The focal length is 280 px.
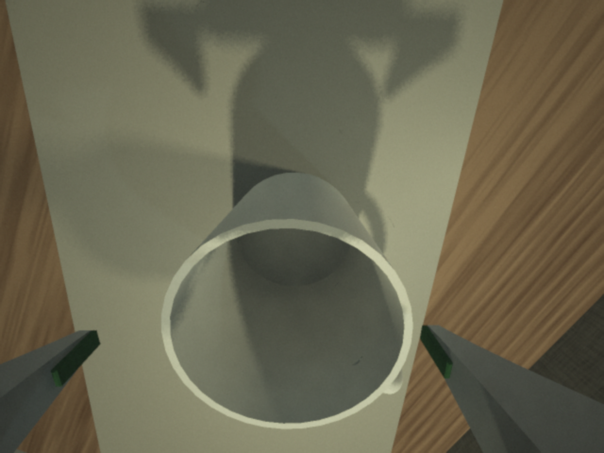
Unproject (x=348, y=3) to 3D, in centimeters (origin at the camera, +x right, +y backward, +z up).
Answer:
(2.7, -16.3, 13.0)

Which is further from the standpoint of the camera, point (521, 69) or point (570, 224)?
point (570, 224)

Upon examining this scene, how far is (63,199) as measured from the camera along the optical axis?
0.650 ft

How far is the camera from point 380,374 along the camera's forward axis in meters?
0.110

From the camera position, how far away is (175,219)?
203mm

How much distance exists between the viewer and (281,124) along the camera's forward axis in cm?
18.3

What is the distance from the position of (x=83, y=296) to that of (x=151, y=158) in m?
0.129

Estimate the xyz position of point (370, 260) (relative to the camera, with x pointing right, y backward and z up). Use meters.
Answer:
(0.035, -0.145, -0.017)

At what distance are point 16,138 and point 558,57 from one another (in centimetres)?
35.0

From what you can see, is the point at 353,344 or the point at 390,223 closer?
the point at 353,344

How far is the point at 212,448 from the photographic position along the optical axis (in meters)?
0.276

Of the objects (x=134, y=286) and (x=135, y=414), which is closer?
(x=134, y=286)

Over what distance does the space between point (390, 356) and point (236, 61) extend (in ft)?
0.591

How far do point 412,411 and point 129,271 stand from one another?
279 millimetres

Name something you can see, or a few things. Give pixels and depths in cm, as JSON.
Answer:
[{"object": "mug", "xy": [288, 310], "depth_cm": 18.6}]

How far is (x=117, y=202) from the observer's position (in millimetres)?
199

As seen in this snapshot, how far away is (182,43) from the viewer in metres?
0.169

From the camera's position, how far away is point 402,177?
0.638 feet
